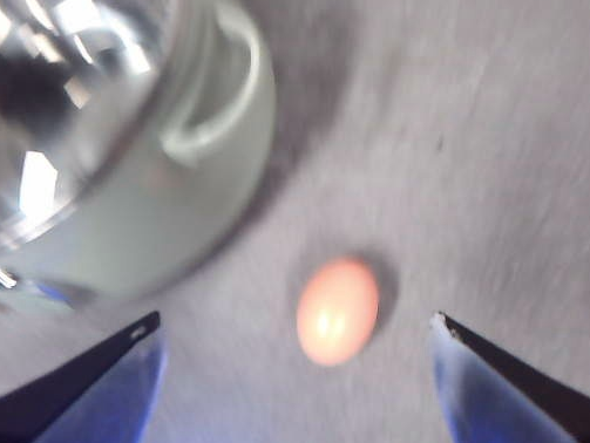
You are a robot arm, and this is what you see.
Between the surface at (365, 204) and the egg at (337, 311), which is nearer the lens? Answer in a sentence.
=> The closer one is the egg at (337, 311).
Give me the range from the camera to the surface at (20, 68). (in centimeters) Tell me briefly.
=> 37.7 centimetres or so.
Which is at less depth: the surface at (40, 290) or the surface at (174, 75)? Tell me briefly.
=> The surface at (174, 75), by the look of it.
